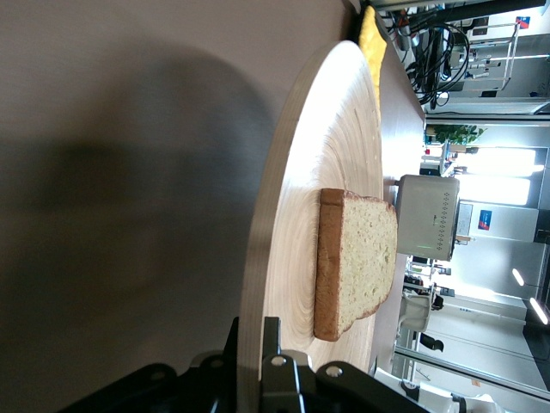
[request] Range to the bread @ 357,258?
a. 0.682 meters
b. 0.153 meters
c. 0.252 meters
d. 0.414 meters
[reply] c
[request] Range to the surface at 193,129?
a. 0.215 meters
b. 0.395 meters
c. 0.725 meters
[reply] a
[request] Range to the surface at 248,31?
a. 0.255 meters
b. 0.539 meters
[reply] a
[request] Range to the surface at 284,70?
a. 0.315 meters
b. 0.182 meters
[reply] a
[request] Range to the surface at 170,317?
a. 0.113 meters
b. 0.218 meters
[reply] b
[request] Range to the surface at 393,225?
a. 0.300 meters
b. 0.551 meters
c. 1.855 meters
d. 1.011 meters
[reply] a
